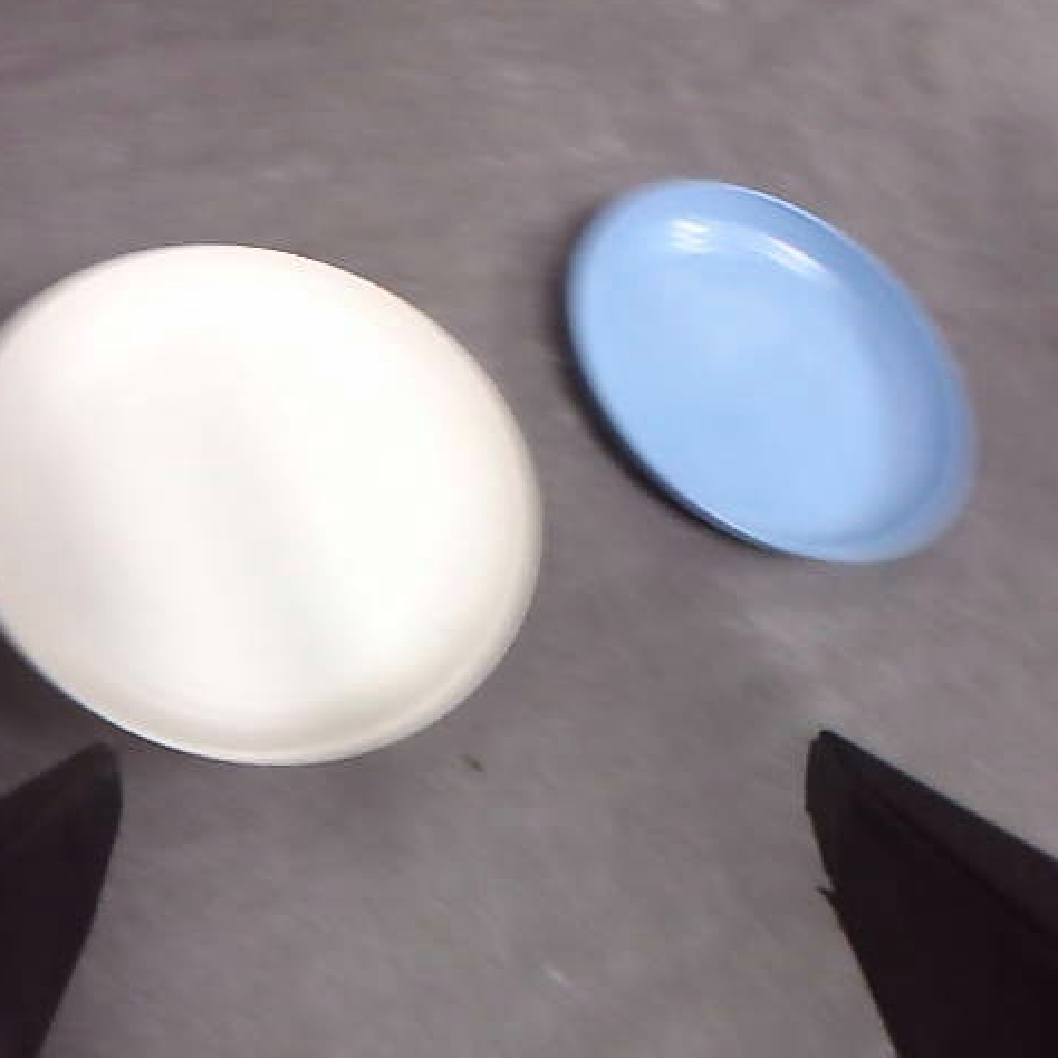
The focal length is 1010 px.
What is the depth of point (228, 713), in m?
0.341
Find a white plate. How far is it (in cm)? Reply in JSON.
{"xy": [244, 501], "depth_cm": 38.2}
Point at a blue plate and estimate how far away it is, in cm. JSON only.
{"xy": [760, 360], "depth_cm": 49.5}
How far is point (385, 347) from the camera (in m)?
0.418
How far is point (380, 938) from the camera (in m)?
0.332
